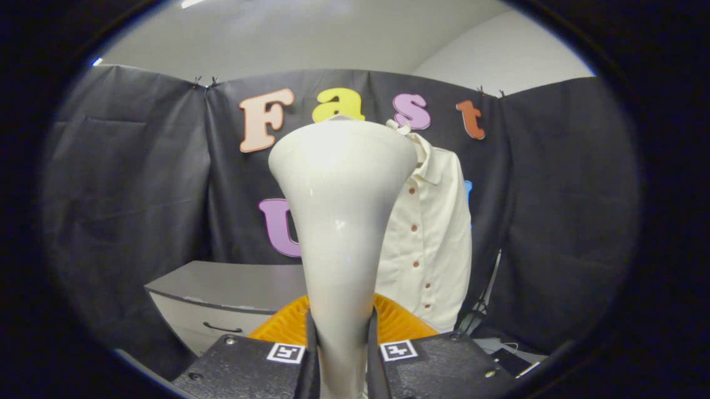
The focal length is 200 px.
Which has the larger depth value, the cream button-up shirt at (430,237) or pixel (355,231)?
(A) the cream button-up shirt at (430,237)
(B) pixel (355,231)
A
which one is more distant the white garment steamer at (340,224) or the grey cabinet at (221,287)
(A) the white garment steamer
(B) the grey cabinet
B
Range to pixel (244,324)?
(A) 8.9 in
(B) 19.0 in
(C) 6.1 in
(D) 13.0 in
D
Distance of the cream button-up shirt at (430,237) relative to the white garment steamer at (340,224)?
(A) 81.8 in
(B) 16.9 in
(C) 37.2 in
B
